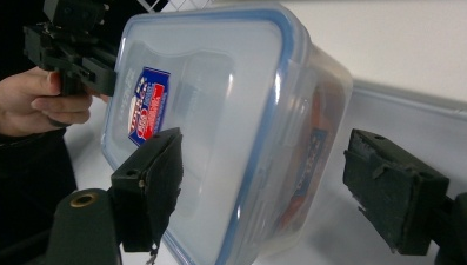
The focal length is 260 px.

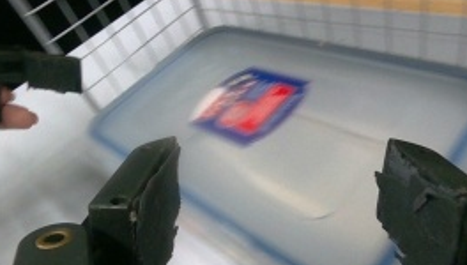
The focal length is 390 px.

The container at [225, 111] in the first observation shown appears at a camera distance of 10.1 centimetres.
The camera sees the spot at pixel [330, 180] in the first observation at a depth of 15.8 centimetres.
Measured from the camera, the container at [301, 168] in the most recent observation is 24.6 centimetres away.
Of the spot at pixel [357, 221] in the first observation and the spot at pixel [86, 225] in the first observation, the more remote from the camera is the spot at pixel [357, 221] in the first observation.
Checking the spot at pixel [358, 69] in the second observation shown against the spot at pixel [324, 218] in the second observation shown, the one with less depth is the spot at pixel [324, 218] in the second observation shown.
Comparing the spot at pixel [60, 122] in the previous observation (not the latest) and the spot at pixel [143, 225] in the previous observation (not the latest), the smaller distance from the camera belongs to the spot at pixel [143, 225] in the previous observation (not the latest).
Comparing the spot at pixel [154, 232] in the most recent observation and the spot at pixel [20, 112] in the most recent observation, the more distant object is the spot at pixel [20, 112] in the most recent observation.
